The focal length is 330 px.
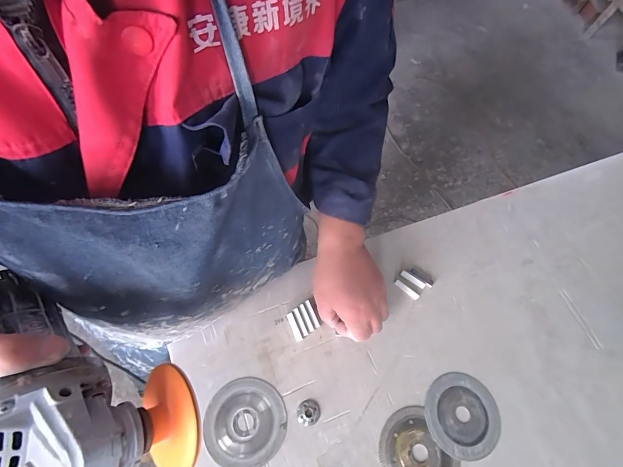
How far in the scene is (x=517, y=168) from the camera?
5.871ft

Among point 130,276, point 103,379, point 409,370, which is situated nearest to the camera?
point 103,379

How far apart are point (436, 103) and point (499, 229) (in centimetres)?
170.4

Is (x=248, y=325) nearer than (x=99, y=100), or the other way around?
(x=99, y=100)

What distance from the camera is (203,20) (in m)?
0.18

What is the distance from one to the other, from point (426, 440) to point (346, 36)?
0.45 metres

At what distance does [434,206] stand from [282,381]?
1.42 metres

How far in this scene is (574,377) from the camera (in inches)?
18.17

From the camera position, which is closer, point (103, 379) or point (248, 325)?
point (103, 379)

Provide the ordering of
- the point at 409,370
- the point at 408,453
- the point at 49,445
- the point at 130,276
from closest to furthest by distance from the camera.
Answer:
the point at 49,445
the point at 130,276
the point at 408,453
the point at 409,370

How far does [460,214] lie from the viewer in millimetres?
562

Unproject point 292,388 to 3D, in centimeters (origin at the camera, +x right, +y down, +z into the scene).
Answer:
(-2.5, 19.8, 42.7)

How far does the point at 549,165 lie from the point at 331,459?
188.4 centimetres

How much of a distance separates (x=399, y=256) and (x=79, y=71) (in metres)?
0.45

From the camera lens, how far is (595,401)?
0.45 meters

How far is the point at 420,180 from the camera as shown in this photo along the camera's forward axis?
1.72m

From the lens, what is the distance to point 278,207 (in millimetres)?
312

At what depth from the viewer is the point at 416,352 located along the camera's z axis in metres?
0.46

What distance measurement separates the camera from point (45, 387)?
204mm

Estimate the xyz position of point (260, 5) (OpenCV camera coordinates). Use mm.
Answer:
(-29, -128, 188)

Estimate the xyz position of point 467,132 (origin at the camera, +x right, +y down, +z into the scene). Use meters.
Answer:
(0.908, -0.590, 1.952)

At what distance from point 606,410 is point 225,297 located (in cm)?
51.8

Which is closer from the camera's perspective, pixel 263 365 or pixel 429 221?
pixel 263 365
